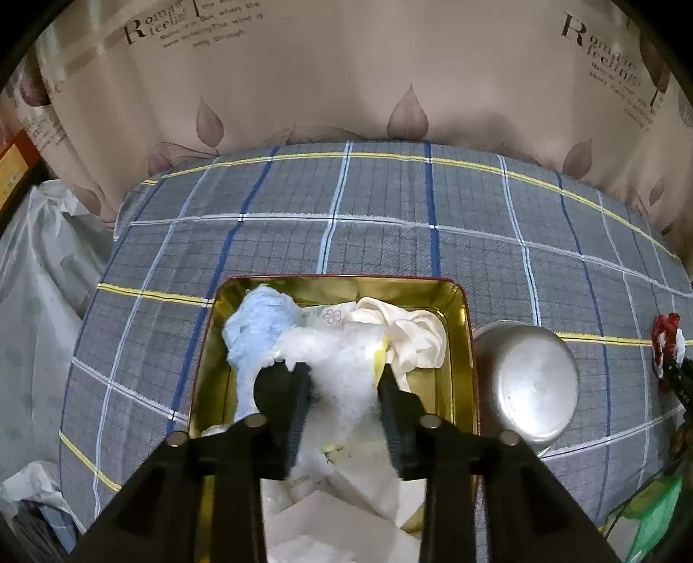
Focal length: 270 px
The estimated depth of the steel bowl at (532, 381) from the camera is 0.14 meters.
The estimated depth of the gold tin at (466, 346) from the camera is 0.15 meters.
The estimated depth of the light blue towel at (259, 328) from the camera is 0.16 meters.
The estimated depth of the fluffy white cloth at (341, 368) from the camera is 0.11 meters.
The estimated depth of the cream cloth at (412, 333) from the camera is 0.17 meters.
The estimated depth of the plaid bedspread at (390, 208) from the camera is 0.26 meters.
